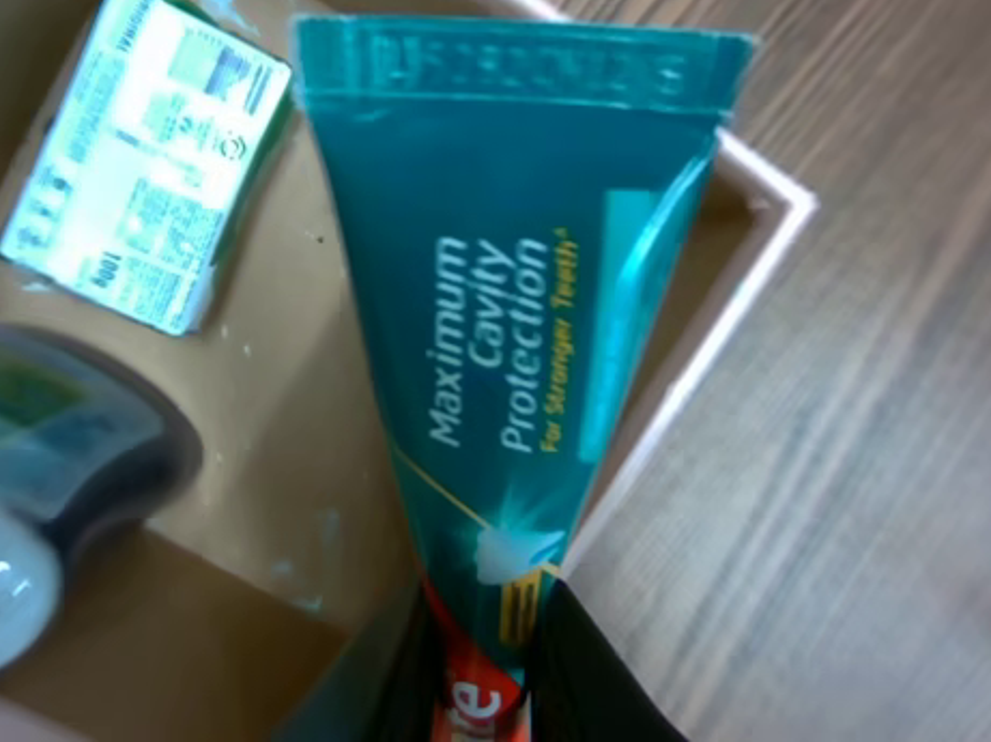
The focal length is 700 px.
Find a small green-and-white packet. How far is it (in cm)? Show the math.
Position in the image: (142, 162)
Edges: (90, 301), (214, 22)
Size in the image = √((214 − 90)² + (301 − 22)²) = 305 px
Physical size ≈ 8.7 cm
Distance = focal length × physical size ÷ size in the image = 700 × 8.7 ÷ 305 = 20.0 cm
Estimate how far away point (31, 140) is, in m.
0.217
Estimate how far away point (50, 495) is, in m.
0.157
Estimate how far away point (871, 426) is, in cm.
25.3
